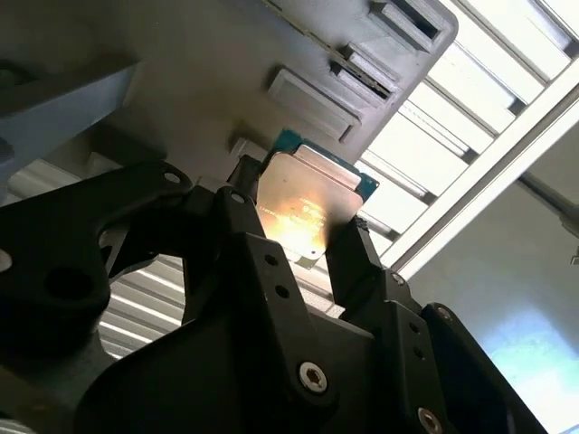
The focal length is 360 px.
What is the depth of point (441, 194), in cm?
26.2
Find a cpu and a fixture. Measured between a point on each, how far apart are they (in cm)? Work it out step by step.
Cpu: at (306, 203), depth ≈ 14.0 cm
Fixture: at (225, 73), depth ≈ 20.9 cm
Offset in the image plane ≈ 9.0 cm
Depth offset = 20.9 - 14.0 = 6.9 cm
Straight-line distance = √(offset in the image plane² + depth offset²) = √(9.0² + 6.9²) = 11.3 cm
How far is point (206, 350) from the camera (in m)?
0.068
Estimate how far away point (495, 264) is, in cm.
136.7
